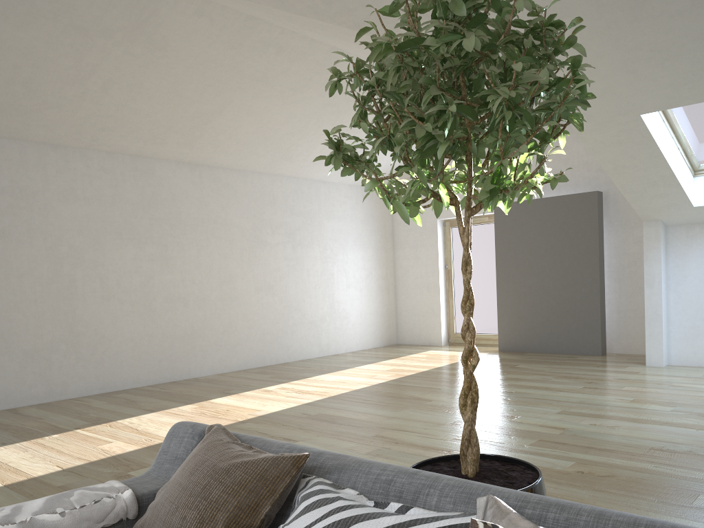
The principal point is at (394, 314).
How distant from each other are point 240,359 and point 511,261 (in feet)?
13.7

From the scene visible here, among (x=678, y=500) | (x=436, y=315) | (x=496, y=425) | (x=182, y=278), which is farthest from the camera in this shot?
(x=436, y=315)

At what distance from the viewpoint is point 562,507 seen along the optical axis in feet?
3.94

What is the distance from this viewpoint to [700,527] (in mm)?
2685

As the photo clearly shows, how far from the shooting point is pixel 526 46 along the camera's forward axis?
4.88 feet

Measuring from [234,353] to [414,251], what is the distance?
12.5 feet

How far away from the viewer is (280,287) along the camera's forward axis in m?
8.99

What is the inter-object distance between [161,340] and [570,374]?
4.93 metres

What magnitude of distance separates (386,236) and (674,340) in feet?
17.3

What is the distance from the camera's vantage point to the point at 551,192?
29.5 ft

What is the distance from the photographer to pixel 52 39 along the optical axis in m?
5.23

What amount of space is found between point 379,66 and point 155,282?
6495 mm

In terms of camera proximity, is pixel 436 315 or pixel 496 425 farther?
pixel 436 315

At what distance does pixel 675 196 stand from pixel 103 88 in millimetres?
5966

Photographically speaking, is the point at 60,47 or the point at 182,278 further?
the point at 182,278

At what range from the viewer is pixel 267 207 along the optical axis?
8807mm

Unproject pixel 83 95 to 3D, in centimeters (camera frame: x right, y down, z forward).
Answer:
(-307, -216, 602)

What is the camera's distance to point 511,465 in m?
1.95

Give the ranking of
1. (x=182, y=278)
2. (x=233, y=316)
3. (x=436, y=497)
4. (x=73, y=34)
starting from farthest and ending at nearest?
(x=233, y=316) > (x=182, y=278) > (x=73, y=34) > (x=436, y=497)

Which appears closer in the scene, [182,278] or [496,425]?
[496,425]

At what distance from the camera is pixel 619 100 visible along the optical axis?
16.9ft

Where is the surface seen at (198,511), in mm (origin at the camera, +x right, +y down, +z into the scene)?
(-485, 489, 1512)

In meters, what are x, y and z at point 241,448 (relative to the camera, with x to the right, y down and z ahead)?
(-0.42, 0.37, 1.69)
